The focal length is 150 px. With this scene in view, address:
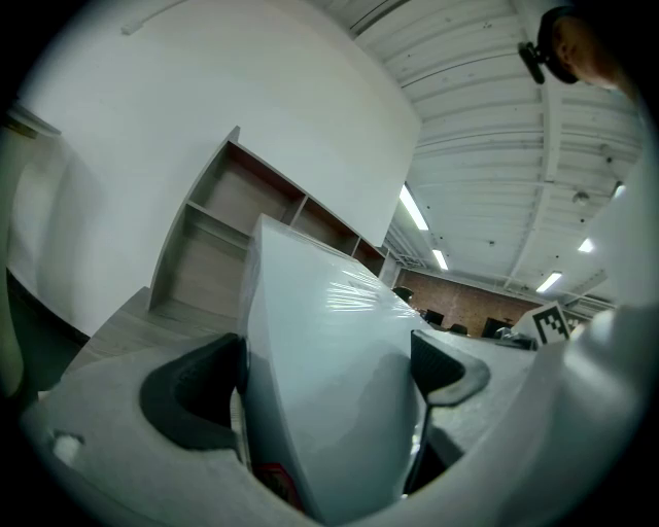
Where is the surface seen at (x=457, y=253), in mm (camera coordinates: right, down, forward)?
(3334, -237, 3391)

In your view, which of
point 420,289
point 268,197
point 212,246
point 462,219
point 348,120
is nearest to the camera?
point 212,246

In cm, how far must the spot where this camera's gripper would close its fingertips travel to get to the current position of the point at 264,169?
52.9

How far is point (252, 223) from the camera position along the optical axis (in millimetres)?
538

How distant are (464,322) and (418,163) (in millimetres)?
4847

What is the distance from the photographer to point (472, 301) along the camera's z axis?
383.6cm

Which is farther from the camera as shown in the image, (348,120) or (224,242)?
(348,120)

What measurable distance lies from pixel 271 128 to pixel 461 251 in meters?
4.47

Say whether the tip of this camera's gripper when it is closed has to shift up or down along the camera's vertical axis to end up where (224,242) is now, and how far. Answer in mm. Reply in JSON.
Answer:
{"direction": "up", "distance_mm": 126}

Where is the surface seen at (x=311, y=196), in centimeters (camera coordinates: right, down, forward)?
(-6.5, -23.4, 51.7)

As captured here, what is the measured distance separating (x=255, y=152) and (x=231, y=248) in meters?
0.38

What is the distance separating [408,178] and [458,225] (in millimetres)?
1448

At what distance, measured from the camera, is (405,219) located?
10.539 ft

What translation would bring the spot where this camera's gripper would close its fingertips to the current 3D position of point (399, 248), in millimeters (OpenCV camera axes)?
(2206, -510, 4620)

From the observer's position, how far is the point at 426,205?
2.48 meters

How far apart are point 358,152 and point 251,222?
702 millimetres

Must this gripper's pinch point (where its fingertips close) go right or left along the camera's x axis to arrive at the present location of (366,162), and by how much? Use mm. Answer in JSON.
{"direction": "right", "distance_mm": 205}

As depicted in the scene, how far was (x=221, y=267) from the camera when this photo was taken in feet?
1.64

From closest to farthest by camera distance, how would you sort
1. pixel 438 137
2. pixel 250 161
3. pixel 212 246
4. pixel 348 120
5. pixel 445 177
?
1. pixel 250 161
2. pixel 212 246
3. pixel 348 120
4. pixel 438 137
5. pixel 445 177

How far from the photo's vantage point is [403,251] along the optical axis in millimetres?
4826

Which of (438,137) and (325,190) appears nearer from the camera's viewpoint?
(325,190)

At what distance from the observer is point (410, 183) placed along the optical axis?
219.8 cm

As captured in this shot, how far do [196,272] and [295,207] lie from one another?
42.4cm

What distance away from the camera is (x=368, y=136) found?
78.8 cm

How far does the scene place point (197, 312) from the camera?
438mm

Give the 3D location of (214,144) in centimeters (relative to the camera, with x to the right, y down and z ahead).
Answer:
(-40.8, -42.0, 39.5)

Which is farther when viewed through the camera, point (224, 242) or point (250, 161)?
point (224, 242)
